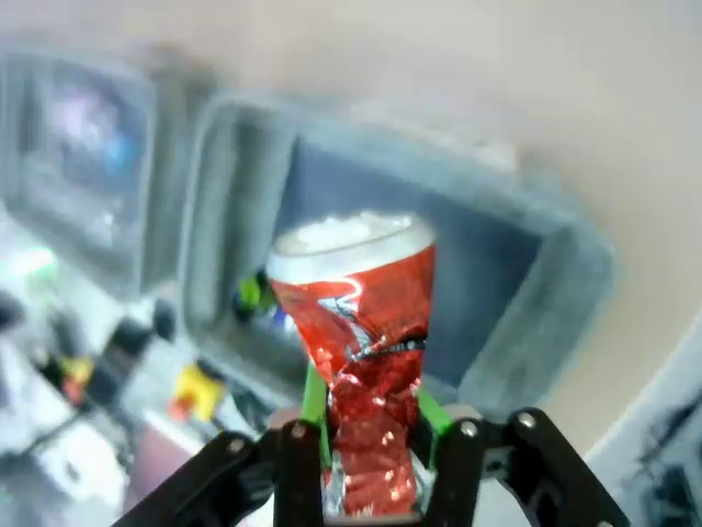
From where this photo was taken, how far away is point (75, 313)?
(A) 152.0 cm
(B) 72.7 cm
B
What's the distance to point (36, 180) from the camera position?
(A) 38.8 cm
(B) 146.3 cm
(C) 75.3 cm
A
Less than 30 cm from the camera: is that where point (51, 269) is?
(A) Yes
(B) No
B
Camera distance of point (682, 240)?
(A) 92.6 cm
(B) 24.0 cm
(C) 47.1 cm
B
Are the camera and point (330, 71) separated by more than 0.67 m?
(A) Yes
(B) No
B
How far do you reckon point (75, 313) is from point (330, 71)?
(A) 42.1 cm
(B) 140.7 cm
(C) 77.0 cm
C
